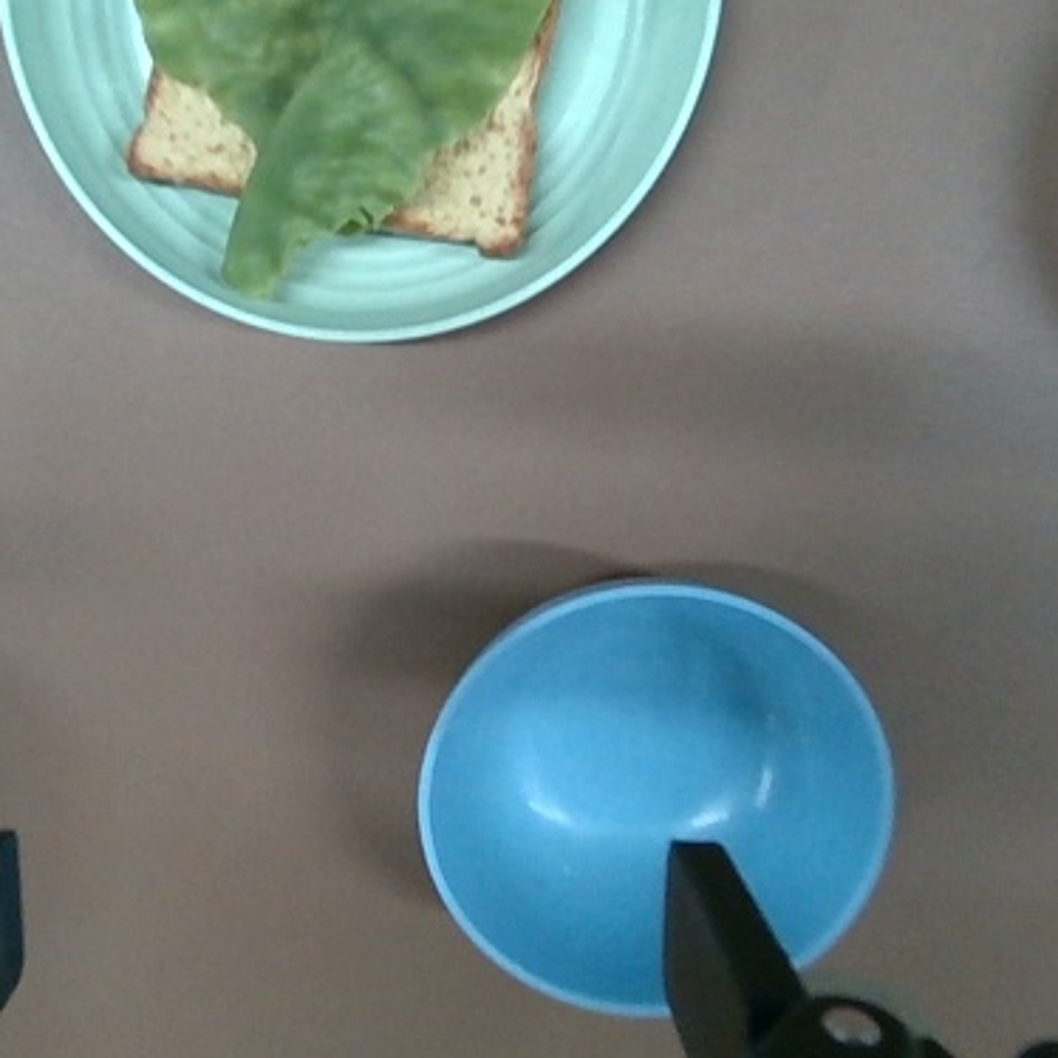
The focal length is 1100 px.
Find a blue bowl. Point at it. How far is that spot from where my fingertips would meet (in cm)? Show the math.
Where the fingertips would meet: at (344, 899), depth ~ 16.4 cm
Blue bowl: at (646, 714), depth ~ 36.0 cm
Forward = object depth - fingertip depth = 36.0 - 16.4 = 19.6 cm
Right of the fingertips ~ 8.7 cm
Down from the fingertips ~ 1.3 cm
Straight-line distance = sqrt(forward**2 + right**2 + down**2) = sqrt(19.6**2 + 8.7**2 + 1.3**2) = 21.5 cm
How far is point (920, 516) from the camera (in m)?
0.347
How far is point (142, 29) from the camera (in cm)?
29.8
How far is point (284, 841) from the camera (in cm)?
38.0
